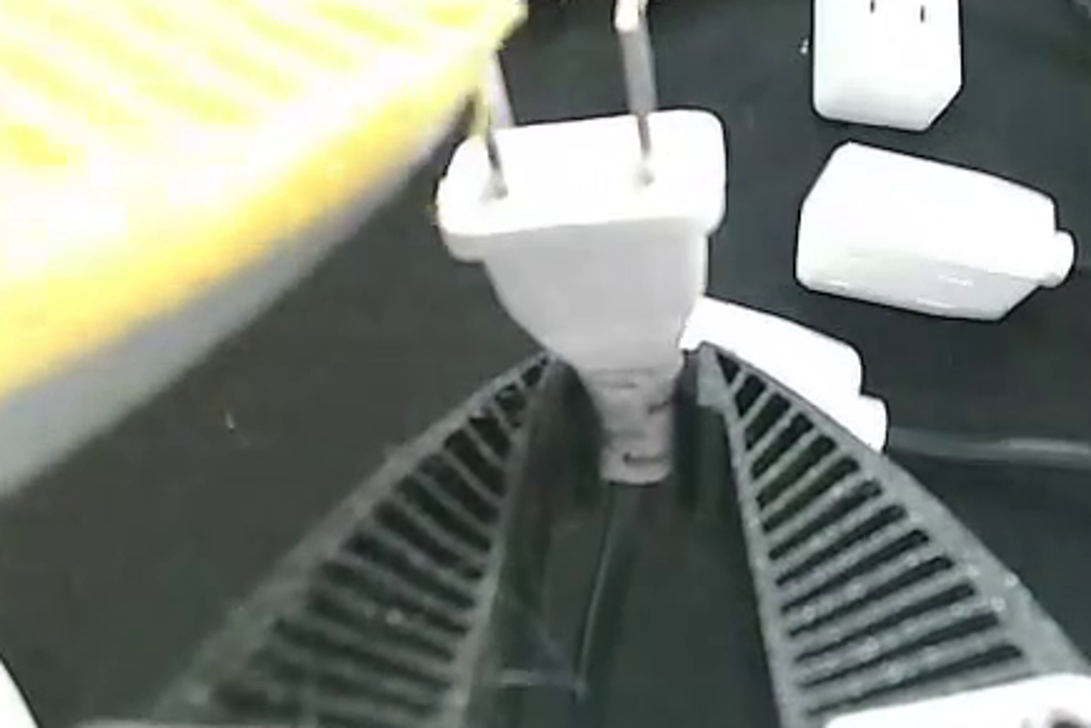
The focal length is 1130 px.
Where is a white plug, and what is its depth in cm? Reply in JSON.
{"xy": [887, 6], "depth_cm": 25.6}
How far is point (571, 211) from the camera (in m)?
0.097
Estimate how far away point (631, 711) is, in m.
0.208
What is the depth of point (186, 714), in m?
0.076
